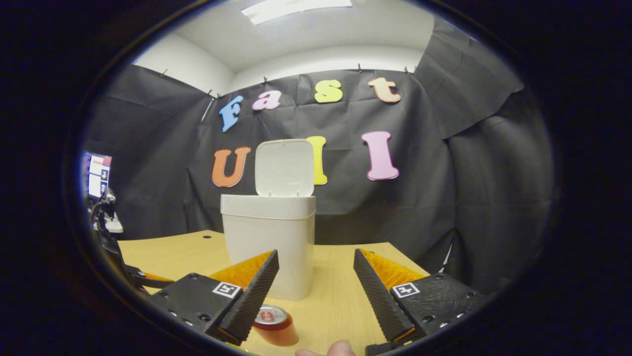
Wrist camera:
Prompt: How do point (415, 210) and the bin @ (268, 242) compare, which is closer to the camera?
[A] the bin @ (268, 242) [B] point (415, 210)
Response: [A] the bin @ (268, 242)

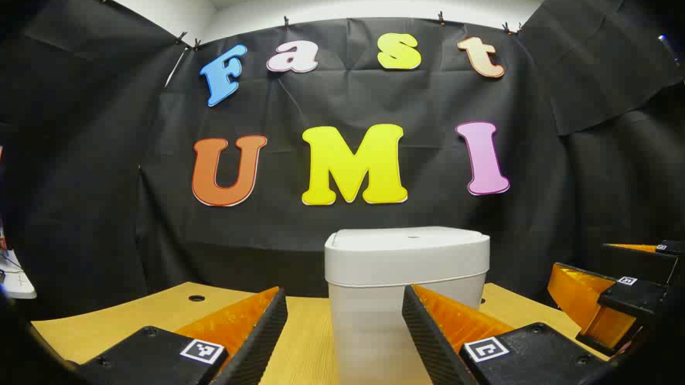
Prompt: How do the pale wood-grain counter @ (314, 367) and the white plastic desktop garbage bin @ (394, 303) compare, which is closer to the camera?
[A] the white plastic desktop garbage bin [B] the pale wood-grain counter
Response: [A] the white plastic desktop garbage bin

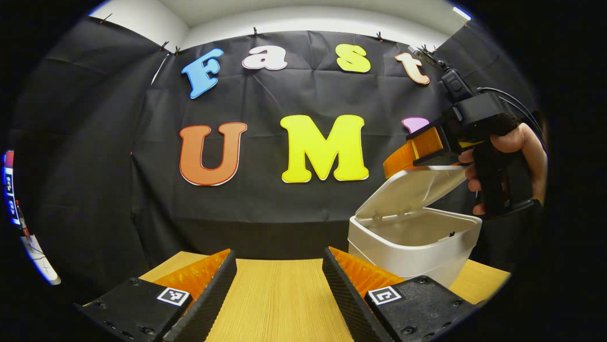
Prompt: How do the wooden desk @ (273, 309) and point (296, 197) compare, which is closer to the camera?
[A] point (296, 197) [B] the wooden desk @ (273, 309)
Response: [B] the wooden desk @ (273, 309)

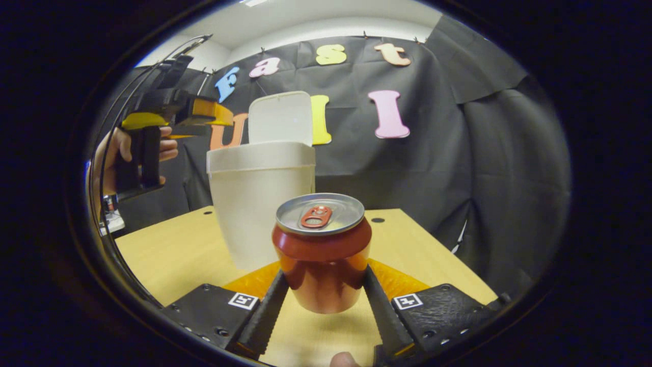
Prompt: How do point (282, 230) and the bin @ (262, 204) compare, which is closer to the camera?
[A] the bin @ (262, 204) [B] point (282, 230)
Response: [B] point (282, 230)

